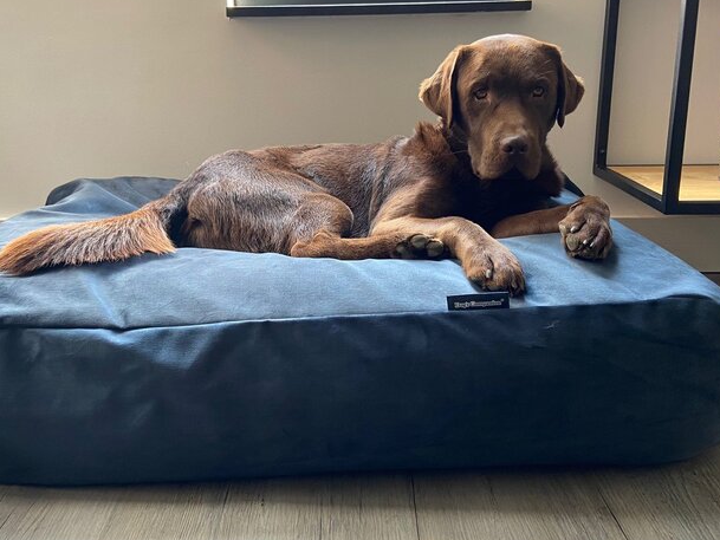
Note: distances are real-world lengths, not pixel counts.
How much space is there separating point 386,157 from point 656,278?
34.8 inches

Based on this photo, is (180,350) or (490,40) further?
(490,40)

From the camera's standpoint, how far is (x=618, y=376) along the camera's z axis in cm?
149

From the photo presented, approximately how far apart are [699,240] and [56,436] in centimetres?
231

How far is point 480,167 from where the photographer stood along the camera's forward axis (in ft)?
6.40

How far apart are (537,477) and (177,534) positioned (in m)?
0.69

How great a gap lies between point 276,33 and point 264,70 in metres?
0.13

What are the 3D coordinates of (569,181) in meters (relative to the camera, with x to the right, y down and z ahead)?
(0.66, -0.28, 2.50)

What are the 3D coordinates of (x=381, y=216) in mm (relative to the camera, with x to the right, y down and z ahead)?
(55, -141, 2062)

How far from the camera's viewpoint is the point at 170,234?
6.80ft

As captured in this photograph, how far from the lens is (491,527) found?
1396 mm

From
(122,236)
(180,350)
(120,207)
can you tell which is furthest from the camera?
(120,207)

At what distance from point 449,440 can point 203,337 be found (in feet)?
1.65

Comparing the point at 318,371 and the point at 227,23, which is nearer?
the point at 318,371

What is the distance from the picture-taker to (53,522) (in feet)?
4.59

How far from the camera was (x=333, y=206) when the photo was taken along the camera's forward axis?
6.74ft

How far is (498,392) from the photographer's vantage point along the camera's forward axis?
4.84 ft

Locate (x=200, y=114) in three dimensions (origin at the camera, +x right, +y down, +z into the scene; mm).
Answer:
(-576, -563, 2773)

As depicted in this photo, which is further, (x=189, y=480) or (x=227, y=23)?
(x=227, y=23)

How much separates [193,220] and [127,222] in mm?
240

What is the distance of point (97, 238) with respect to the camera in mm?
1764

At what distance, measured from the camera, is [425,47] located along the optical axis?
2.72m

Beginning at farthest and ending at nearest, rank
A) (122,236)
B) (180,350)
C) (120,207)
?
(120,207), (122,236), (180,350)
